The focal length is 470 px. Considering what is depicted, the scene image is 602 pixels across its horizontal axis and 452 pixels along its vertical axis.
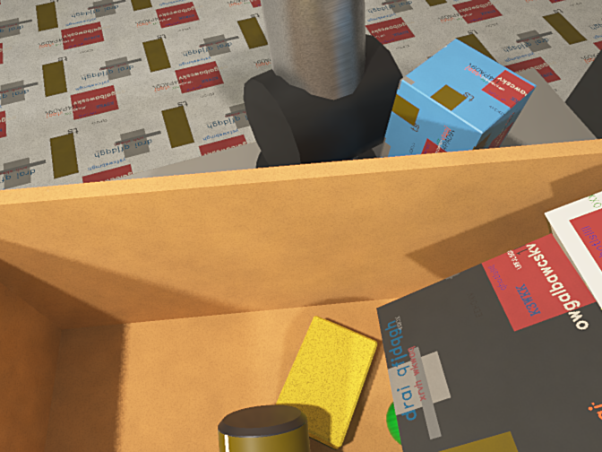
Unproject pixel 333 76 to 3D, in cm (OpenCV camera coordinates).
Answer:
(2.6, -12.0, 37.8)

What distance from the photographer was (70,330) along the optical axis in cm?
45.0

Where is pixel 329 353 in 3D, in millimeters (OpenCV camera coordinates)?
(24, 112, 415)

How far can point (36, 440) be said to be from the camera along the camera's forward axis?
0.38 meters

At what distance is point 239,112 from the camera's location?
5.148 ft

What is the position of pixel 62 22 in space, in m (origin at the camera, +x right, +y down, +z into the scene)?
(-0.936, -0.795, 1.790)

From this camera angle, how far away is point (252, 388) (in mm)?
429

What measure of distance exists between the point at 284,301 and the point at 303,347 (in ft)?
0.17

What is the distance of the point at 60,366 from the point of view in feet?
1.42

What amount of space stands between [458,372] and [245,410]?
17.7cm

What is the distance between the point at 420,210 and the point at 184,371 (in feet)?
0.86

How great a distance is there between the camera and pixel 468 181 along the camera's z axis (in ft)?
1.01

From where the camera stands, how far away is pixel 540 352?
0.798 ft

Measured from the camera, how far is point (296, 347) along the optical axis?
1.475 ft

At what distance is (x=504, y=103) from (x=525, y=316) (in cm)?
15.7

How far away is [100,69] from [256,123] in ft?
4.82

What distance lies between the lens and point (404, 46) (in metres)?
1.75
